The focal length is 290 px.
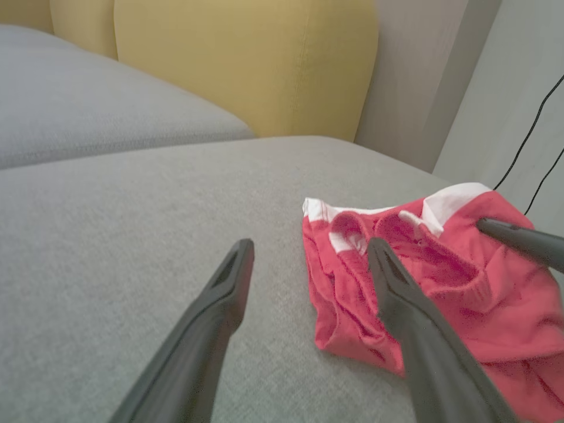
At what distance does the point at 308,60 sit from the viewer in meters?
0.628

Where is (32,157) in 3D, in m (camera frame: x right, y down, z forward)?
(-0.346, -0.076, 0.422)

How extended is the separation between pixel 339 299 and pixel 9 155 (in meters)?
0.485

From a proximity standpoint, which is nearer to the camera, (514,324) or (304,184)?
(514,324)

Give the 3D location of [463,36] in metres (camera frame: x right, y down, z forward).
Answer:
(0.429, -0.417, 0.645)

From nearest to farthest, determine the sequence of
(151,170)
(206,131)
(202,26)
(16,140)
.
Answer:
(151,170) → (16,140) → (206,131) → (202,26)

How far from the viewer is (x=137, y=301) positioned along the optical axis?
15.9cm

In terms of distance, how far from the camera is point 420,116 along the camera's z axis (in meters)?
0.741

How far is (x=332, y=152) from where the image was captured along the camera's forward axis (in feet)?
1.535

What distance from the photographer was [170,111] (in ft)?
2.014

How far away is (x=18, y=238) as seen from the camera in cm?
18.5

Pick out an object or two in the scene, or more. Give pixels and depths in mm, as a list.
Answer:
- garment (462, 282): 163 mm

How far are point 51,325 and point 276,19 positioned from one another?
27.63 inches

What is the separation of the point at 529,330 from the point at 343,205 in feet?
0.631

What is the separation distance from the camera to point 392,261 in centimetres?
8.9

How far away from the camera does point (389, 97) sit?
0.793 m

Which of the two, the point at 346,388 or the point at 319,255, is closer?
the point at 346,388

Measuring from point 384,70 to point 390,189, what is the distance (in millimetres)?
565
